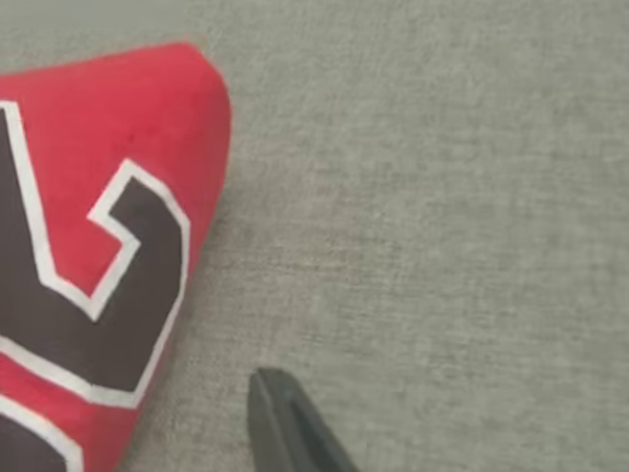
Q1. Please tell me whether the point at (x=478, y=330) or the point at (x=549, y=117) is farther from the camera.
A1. The point at (x=549, y=117) is further.

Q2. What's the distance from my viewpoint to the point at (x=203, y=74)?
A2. 13.2 centimeters.

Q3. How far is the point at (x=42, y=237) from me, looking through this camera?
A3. Roughly 10.2 centimeters from the viewpoint.

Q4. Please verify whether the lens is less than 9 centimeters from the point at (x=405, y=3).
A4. No

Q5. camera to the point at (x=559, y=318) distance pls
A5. Close to 13.0 centimeters.

